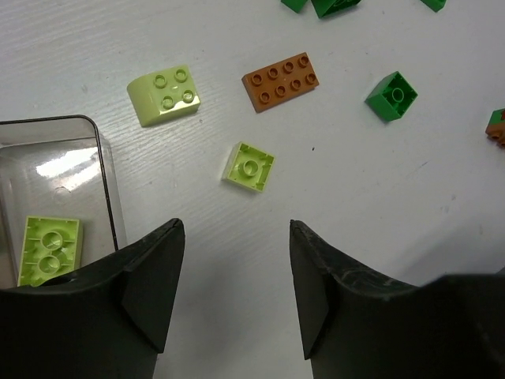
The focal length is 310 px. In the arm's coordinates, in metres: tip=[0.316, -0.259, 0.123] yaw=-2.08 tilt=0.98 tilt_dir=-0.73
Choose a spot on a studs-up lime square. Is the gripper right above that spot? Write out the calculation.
Studs-up lime square: at (163, 95)
Where the gripper would land: (199, 220)
Error right in the image ≈ -0.031 m
Error up in the image ≈ 0.093 m
Image right, in the arm's axes = (cos(yaw), sin(yaw)) = (cos(-2.08), sin(-2.08)) = (-0.487, -0.873)
Image up, in the arm's axes = (-sin(yaw), cos(yaw)) = (0.873, -0.487)
Move = error right × image right + error up × image up = -0.031 × (-0.487, -0.873) + 0.093 × (0.873, -0.487) = (0.096, -0.018) m
Goal = tip + move = (0.316, -0.259) + (0.096, -0.018) = (0.412, -0.277) m
Length of the move = √(0.096² + (-0.018)²) = 0.098 m
Lined up (within 0.02 m)? 0.098 ≥ 0.02, so no
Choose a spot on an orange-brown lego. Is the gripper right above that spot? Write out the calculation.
Orange-brown lego: at (289, 78)
Where the gripper would land: (199, 220)
Error right in the image ≈ 0.075 m
Error up in the image ≈ 0.122 m
Image right, in the arm's axes = (cos(yaw), sin(yaw)) = (cos(-2.08), sin(-2.08)) = (-0.487, -0.873)
Image up, in the arm's axes = (-sin(yaw), cos(yaw)) = (0.873, -0.487)
Move = error right × image right + error up × image up = 0.075 × (-0.487, -0.873) + 0.122 × (0.873, -0.487) = (0.070, -0.125) m
Goal = tip + move = (0.316, -0.259) + (0.070, -0.125) = (0.386, -0.384) m
Length of the move = √(0.070² + (-0.125)²) = 0.143 m
Lined up (within 0.02 m)? 0.143 ≥ 0.02, so no
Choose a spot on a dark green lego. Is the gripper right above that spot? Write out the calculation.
Dark green lego: at (393, 95)
Where the gripper would land: (199, 220)
Error right in the image ≈ 0.181 m
Error up in the image ≈ 0.118 m
Image right, in the arm's axes = (cos(yaw), sin(yaw)) = (cos(-2.08), sin(-2.08)) = (-0.487, -0.873)
Image up, in the arm's axes = (-sin(yaw), cos(yaw)) = (0.873, -0.487)
Move = error right × image right + error up × image up = 0.181 × (-0.487, -0.873) + 0.118 × (0.873, -0.487) = (0.015, -0.215) m
Goal = tip + move = (0.316, -0.259) + (0.015, -0.215) = (0.331, -0.474) m
Length of the move = √(0.015² + (-0.215)²) = 0.216 m
Lined up (within 0.02 m)? 0.216 ≥ 0.02, so no
